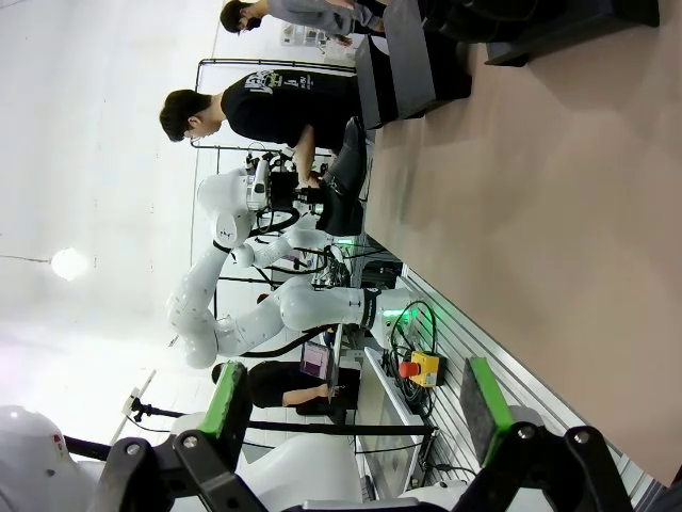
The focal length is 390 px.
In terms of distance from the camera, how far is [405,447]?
0.909m

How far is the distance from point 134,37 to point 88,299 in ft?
11.018

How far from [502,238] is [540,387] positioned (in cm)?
25.8

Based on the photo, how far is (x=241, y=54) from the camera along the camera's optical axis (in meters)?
4.100

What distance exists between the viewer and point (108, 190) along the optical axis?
405.5 cm

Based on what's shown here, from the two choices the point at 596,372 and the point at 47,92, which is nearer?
the point at 596,372

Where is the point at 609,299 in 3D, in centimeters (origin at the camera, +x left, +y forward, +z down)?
(-23.0, 27.6, 3.1)

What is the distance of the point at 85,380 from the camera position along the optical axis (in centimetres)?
326.3

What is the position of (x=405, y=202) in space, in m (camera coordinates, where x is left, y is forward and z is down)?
(-0.148, 0.883, -0.142)

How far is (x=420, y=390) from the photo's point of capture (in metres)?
0.981

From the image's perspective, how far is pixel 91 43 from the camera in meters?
3.521

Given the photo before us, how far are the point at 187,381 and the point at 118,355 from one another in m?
0.958

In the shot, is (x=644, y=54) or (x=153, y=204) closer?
(x=644, y=54)

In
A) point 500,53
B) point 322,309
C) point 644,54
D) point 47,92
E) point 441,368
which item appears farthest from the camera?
point 47,92

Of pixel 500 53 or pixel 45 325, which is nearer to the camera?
pixel 500 53

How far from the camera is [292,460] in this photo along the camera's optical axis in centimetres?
41.0

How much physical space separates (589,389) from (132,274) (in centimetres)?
498.1

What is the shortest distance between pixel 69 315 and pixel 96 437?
7.602ft

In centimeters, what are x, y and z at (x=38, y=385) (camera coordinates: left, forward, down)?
(310.6, 293.7, 125.1)

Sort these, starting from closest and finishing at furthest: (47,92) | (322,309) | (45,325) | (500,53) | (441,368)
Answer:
(500,53) < (441,368) < (322,309) < (47,92) < (45,325)

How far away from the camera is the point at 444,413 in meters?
0.851

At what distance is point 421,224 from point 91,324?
4.940 metres

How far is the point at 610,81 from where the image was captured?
26.9 centimetres
